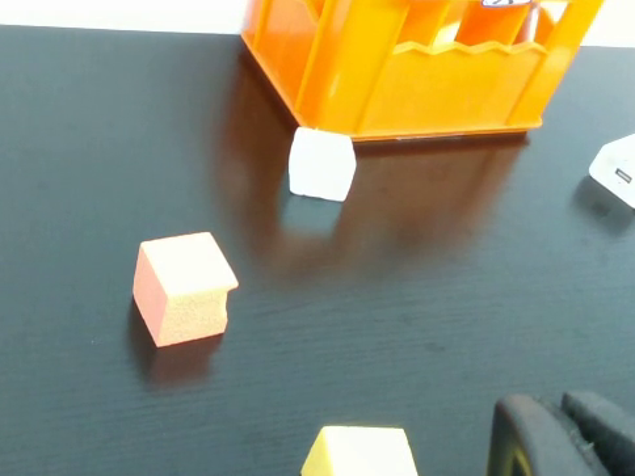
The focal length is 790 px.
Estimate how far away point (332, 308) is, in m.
0.436
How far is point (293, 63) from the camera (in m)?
0.563
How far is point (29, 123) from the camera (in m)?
0.503
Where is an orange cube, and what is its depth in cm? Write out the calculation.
Location: (184, 281)
Endpoints: (174, 238), (196, 339)
Apparent span = sqrt((196 - 174)**2 + (339 - 238)**2) = 103 px
Real span ~ 5.2 cm
Distance = focal length * real span / apparent span = 790 * 5.2 / 103 = 39.9 cm
